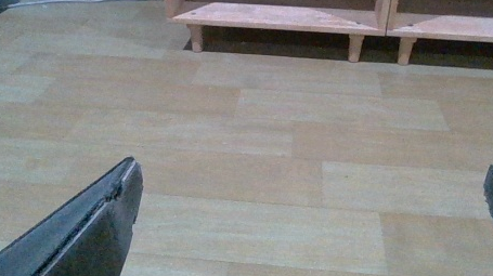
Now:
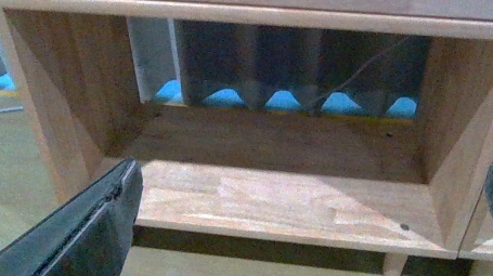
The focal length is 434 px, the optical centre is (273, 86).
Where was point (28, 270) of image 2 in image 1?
on the gripper
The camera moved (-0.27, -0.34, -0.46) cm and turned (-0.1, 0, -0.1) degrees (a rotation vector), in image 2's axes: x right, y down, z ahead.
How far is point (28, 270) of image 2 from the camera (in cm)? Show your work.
Match in image 1: it moves with the camera, so can't triangulate
Depth by eye ≈ 6.6 cm
